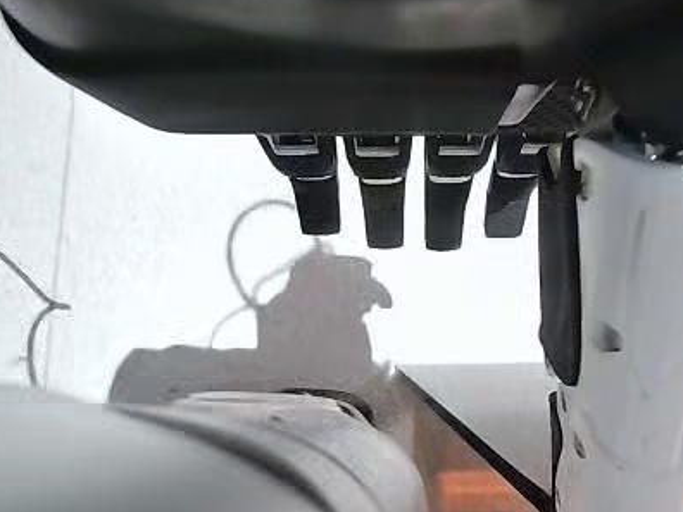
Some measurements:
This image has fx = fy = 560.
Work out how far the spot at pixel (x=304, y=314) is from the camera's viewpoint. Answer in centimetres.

57.5

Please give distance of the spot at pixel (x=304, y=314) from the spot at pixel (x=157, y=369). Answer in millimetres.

146

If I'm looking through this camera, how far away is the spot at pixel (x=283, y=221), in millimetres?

591

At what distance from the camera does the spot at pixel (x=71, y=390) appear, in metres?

0.552

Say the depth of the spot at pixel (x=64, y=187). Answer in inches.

23.1

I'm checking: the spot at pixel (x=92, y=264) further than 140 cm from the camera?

Nope

